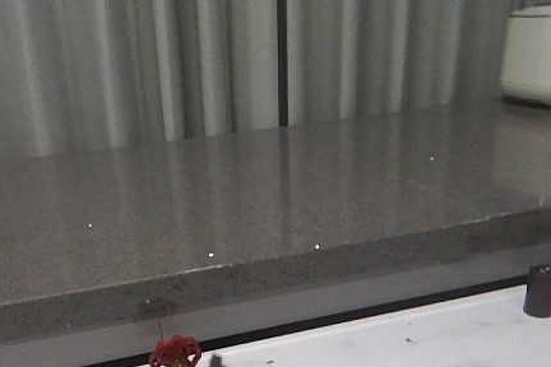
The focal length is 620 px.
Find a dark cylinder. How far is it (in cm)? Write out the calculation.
Location: (543, 278)
Endpoints: (537, 317), (546, 265)
Size in pixels = sqrt((546 - 537)**2 + (317 - 265)**2) = 53 px
Actual size ~ 5.7 cm
Depth = focal length * actual size / size in pixels = 620 * 5.7 / 53 = 66.7 cm
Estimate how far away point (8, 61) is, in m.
1.128
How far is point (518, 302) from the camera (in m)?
0.702
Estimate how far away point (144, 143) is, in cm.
125.7
